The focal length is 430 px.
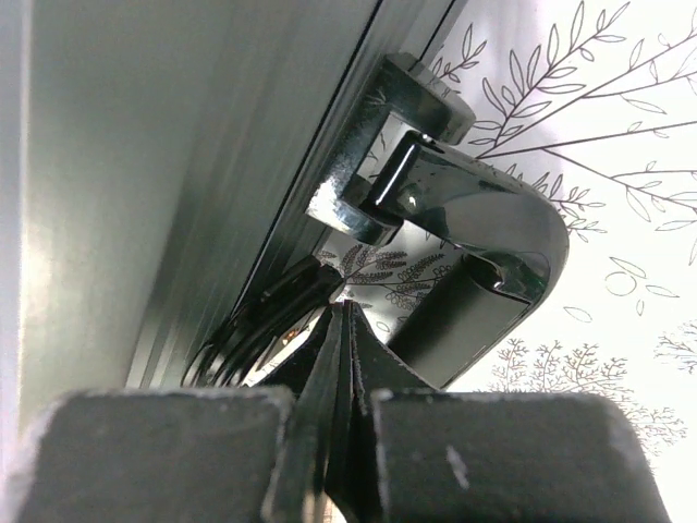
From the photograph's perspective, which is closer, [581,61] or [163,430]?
[163,430]

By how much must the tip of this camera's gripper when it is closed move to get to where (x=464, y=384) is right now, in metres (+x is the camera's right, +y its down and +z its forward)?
(0.044, 0.025, 0.000)

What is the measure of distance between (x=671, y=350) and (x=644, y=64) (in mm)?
75

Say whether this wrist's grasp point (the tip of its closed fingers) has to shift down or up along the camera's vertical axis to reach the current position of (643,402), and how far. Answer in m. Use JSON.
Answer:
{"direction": "down", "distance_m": 0.024}

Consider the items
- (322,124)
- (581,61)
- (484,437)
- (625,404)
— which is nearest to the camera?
(484,437)

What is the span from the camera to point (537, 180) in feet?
0.375

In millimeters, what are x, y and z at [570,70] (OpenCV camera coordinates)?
(54, -46, 101)

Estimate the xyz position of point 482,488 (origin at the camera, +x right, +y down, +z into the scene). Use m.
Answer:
(0.010, 0.016, 0.030)

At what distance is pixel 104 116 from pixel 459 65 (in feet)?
0.311

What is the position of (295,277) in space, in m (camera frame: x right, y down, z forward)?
(-0.015, 0.004, 0.123)

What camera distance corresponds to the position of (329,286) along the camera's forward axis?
129mm

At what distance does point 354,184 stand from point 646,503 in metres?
0.071

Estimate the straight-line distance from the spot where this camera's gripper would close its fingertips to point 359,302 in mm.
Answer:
10

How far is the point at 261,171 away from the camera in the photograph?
73mm

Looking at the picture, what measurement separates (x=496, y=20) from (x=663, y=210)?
0.063 meters

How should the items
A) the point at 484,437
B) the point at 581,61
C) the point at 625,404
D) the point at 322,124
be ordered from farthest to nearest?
the point at 625,404 > the point at 581,61 > the point at 322,124 > the point at 484,437

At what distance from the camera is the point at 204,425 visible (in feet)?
0.107

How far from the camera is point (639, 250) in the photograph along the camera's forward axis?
110 millimetres

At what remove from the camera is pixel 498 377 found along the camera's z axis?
0.143m

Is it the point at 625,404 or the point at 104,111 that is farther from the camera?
the point at 625,404

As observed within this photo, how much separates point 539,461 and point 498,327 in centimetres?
8.8

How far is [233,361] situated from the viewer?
105 mm

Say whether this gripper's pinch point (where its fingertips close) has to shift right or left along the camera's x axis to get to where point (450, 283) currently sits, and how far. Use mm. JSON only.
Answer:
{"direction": "right", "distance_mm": 30}

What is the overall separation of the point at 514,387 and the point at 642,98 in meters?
0.092

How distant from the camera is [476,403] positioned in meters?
0.034

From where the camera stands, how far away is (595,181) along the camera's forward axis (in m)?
0.108

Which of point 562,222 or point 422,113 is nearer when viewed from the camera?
point 422,113
